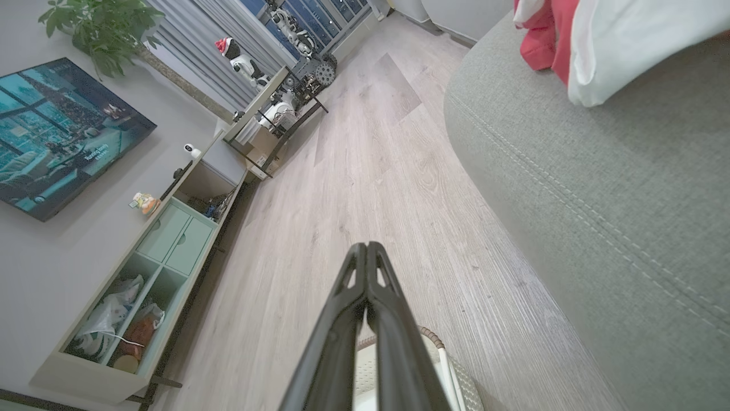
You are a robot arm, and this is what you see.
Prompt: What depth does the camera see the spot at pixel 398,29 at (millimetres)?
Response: 2346

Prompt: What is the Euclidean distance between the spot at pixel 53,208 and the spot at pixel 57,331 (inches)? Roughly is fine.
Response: 26

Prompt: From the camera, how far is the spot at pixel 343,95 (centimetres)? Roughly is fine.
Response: 230

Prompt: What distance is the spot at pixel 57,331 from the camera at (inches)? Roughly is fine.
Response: 51

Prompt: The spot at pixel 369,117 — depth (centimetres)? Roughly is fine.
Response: 161

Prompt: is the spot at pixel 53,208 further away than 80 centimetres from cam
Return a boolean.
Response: true

